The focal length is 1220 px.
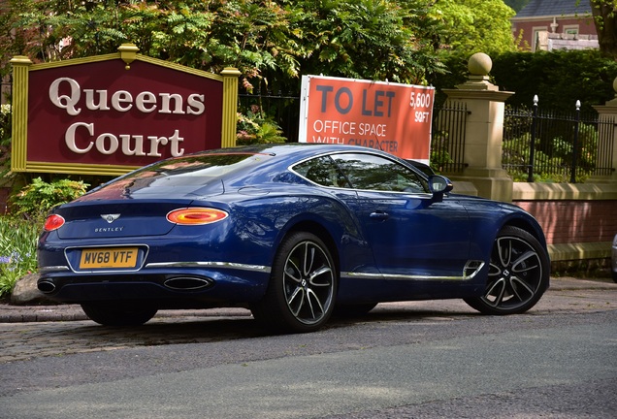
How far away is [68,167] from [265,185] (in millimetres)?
6272

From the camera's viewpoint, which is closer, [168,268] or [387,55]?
[168,268]

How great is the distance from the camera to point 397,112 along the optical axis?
53.7 feet

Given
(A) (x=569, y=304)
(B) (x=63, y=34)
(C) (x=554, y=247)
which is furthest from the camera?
(C) (x=554, y=247)

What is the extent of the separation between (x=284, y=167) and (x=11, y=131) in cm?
740

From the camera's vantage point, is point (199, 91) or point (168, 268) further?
point (199, 91)

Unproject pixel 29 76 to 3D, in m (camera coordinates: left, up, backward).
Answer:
(3.27, 1.57, -14.33)

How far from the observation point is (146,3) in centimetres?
1590

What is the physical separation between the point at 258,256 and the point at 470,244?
2584 mm

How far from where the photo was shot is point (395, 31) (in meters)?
16.9

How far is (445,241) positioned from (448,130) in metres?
8.50

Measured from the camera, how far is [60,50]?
16.6 metres

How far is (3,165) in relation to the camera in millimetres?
14953

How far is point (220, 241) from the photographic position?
8.16 m

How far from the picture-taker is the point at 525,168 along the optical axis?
19828 mm

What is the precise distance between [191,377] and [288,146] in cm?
316

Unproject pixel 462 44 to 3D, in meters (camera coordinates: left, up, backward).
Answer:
(-7.07, 7.60, -56.12)

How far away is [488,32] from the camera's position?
60969mm

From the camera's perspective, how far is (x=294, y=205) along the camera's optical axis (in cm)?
866

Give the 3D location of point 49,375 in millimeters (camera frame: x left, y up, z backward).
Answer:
(1464, -942, -6914)

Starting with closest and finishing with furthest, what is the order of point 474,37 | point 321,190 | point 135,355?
point 135,355, point 321,190, point 474,37

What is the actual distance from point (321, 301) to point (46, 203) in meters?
6.24

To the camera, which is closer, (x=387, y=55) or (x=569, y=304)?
(x=569, y=304)
